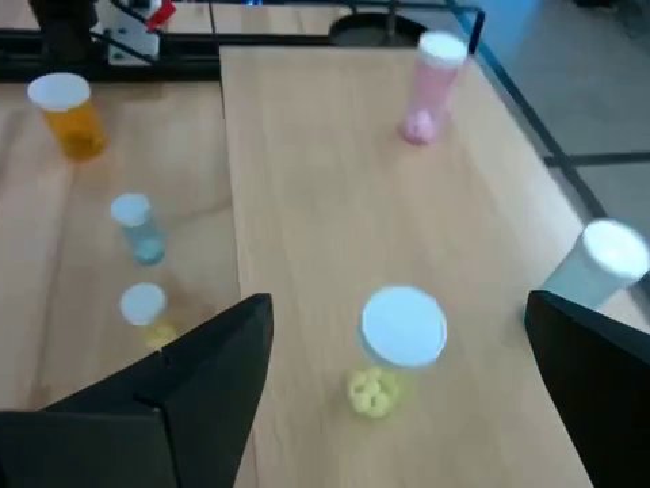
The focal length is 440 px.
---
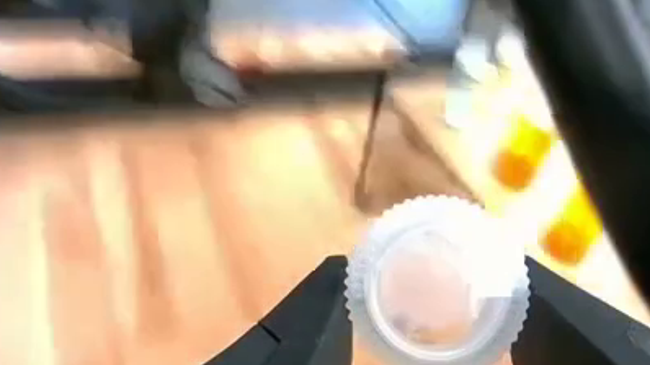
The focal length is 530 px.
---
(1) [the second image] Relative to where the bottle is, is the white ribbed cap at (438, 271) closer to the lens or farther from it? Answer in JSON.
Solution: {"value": "closer"}
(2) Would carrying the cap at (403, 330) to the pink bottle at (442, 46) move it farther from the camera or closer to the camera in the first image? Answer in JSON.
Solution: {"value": "farther"}
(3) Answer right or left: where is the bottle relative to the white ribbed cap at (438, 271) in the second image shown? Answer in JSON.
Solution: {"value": "right"}
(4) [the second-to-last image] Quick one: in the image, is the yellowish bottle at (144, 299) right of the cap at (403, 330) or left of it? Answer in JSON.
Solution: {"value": "left"}
